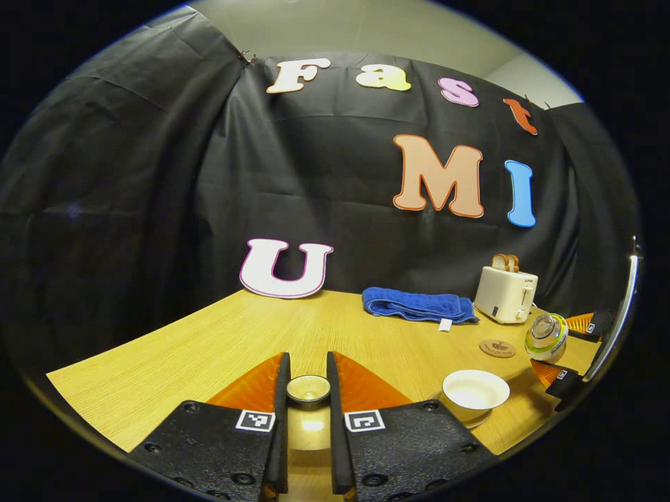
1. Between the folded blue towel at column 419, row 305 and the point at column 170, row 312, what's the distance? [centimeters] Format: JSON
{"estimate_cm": 76.9}
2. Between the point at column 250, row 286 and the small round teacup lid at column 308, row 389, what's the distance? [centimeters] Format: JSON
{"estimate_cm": 53.9}
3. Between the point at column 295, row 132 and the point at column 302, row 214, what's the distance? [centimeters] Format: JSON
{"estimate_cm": 37.7}
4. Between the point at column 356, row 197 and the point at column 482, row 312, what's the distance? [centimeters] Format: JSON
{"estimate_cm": 59.7}
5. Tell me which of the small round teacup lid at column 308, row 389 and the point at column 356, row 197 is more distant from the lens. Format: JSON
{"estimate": "point at column 356, row 197"}
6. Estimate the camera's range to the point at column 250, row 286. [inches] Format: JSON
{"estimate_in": 23.1}
